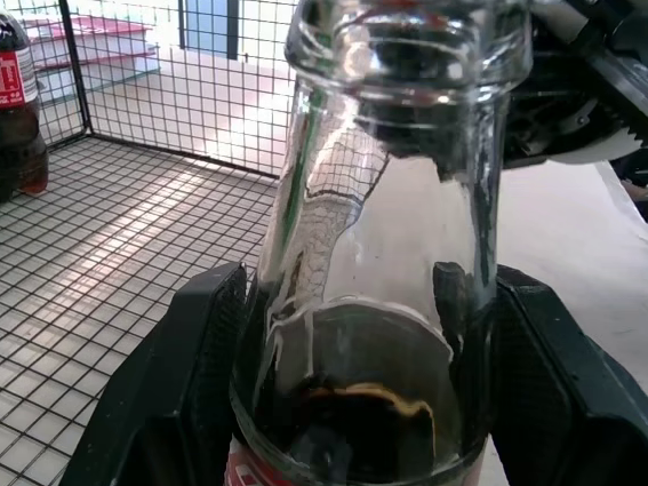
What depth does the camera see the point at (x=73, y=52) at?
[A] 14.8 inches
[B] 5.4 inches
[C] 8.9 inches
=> A
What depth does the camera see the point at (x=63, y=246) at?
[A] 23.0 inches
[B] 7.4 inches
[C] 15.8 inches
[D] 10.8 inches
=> D
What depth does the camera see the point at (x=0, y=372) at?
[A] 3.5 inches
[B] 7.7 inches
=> B
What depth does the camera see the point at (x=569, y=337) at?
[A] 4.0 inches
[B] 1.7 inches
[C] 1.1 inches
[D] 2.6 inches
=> D
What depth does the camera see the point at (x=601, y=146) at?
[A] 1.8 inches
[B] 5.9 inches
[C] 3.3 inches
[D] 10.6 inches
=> B
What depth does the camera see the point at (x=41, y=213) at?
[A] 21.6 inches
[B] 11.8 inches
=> B
